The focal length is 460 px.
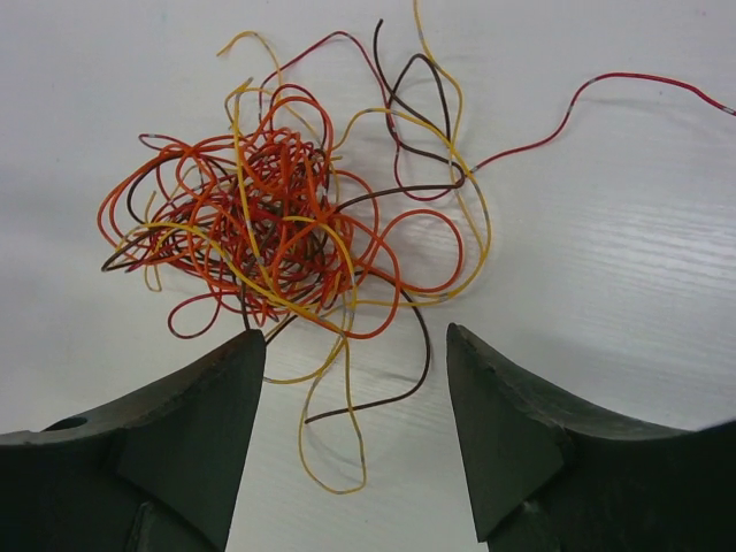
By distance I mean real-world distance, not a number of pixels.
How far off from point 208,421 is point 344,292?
141 millimetres

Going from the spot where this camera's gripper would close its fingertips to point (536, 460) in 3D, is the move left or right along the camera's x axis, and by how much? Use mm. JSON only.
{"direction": "right", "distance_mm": 31}

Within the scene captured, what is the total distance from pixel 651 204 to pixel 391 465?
171 mm

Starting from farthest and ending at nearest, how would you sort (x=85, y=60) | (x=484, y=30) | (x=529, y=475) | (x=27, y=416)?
(x=27, y=416), (x=85, y=60), (x=484, y=30), (x=529, y=475)

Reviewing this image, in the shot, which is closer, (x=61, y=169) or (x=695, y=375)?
(x=695, y=375)

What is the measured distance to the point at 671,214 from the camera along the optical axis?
0.614 feet

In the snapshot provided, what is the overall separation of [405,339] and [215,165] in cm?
13.5

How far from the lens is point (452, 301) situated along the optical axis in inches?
8.66

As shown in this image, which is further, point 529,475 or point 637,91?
point 637,91

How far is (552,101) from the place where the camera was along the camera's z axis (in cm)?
20.3

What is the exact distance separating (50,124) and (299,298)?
0.242m

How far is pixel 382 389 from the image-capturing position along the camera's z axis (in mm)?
233

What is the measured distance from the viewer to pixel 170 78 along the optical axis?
279 mm

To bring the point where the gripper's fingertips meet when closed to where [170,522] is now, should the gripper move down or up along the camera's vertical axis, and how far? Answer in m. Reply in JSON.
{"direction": "down", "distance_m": 0.024}

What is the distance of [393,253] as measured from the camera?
23.0 centimetres

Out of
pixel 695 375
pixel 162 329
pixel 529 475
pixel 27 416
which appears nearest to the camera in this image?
pixel 529 475

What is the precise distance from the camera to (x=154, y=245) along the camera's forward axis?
8.88 inches

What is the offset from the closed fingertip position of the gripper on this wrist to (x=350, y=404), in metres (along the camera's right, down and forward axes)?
(-0.005, 0.045, 0.086)

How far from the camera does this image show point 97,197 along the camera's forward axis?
0.991 feet

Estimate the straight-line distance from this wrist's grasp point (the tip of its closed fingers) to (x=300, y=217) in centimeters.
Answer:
6.8

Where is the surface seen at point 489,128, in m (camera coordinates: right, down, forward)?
(0.056, -0.071, 0.213)

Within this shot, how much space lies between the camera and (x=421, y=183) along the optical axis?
224mm

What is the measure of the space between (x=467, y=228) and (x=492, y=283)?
2.9cm

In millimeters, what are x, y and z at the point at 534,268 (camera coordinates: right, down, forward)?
(75, -5, 206)

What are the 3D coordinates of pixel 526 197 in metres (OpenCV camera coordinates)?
(0.071, -0.037, 0.207)

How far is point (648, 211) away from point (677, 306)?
42 mm

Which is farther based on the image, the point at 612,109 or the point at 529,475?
the point at 612,109
